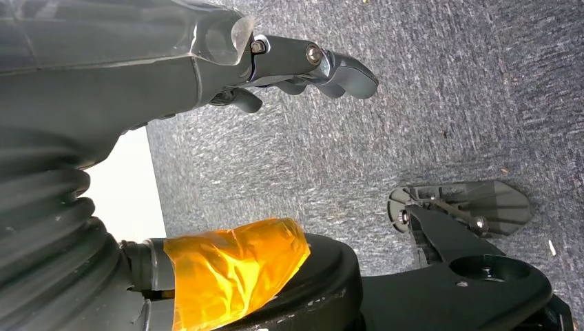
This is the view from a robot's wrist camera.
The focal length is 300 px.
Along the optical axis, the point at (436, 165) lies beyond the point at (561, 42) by 12.4 centimeters.
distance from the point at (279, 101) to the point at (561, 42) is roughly 54.1 centimeters
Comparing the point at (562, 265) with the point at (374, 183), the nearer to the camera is the point at (562, 265).
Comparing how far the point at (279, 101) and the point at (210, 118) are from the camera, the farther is the point at (210, 118).
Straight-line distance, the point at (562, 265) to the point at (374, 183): 32.7 centimeters.
